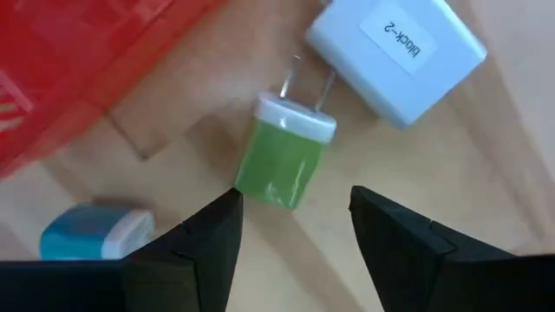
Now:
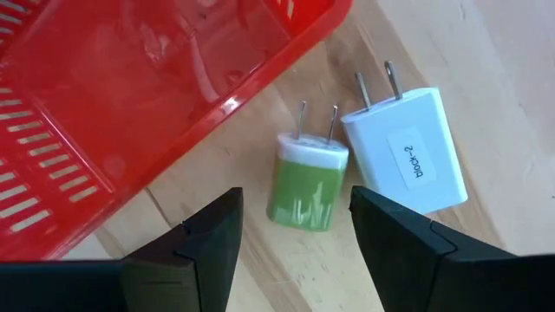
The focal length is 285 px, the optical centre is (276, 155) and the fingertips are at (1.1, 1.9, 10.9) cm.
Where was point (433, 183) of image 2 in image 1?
[437, 58]
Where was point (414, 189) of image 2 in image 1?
[415, 72]
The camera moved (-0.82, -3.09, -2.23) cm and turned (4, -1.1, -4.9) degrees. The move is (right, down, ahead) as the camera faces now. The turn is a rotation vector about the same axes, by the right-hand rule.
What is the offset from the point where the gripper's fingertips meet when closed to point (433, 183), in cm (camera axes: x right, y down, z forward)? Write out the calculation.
Same point in image 1: (437, 58)
Lens distortion: small
Without the rotation = (437, 58) rotated by (-4, 1.1, 4.9) degrees = (448, 93)
Shift in y = 93 - 183 = -90 px
Pixels from centre = 93 - 155 = -62 px
Depth = (focal length * move down - pixels from centre * move ahead) / shift = (285 * (-3.09) - (-62) * (-2.23)) / (-90) = (-880.65 - 138.26) / (-90) = -1018.91 / (-90) = 11.3 cm
Right of the camera = (x - centre x) * depth / focal length = (433 - 276) * 11.3 / 285 = 6.2 cm
Down from the camera = (y - centre y) * depth / focal length = (183 - 155) * 11.3 / 285 = 1.1 cm
From the fingertips = (right, down, depth) - fingertips = (6.2, 1.1, 11.3) - (1.1, 1.9, 10.9) = (5.1, -0.8, 0.4) cm
If I closed now, would that point be between the fingertips? no
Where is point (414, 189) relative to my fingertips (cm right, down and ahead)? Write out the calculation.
Same point in image 1: (415, 72)
Lens distortion: small
Without the rotation = (415, 72) rotated by (-4, 1.1, 4.9) degrees = (425, 105)
Shift in y = 105 - 189 = -84 px
Pixels from centre = 105 - 155 = -50 px
Depth = (focal length * move down - pixels from centre * move ahead) / shift = (285 * (-3.09) - (-50) * (-2.23)) / (-84) = (-880.65 - 111.5) / (-84) = -992.15 / (-84) = 11.8 cm
Right of the camera = (x - centre x) * depth / focal length = (414 - 276) * 11.8 / 285 = 5.7 cm
Down from the camera = (y - centre y) * depth / focal length = (189 - 155) * 11.8 / 285 = 1.4 cm
From the fingertips = (right, down, depth) - fingertips = (5.7, 1.4, 11.8) - (1.1, 1.9, 10.9) = (4.6, -0.5, 0.9) cm
If I closed now, would that point be between the fingertips? maybe
